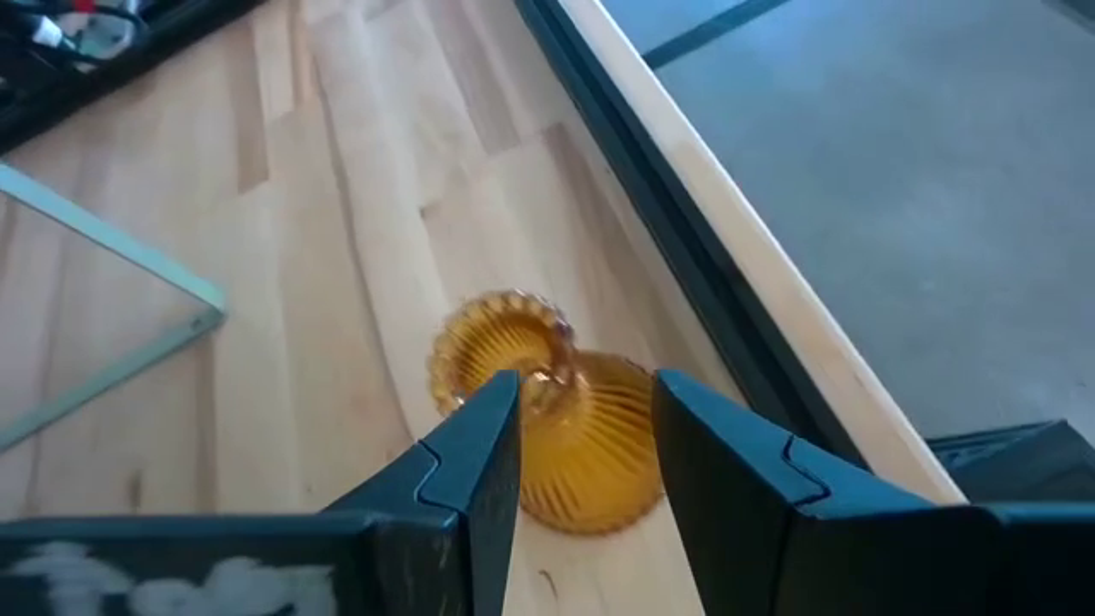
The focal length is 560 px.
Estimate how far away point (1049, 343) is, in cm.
95.2
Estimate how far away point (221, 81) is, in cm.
42.6
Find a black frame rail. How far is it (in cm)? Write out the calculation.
Location: (686, 240)
Edges: (662, 254), (707, 224)
Size in the image = sqrt((707 - 662)^2 + (254 - 224)^2) = 54 px
Physical size: about 2.2 cm
Distance from the camera = focal length * physical size / size in the image = 560 * 2.2 / 54 = 22.8 cm
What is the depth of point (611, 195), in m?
0.26
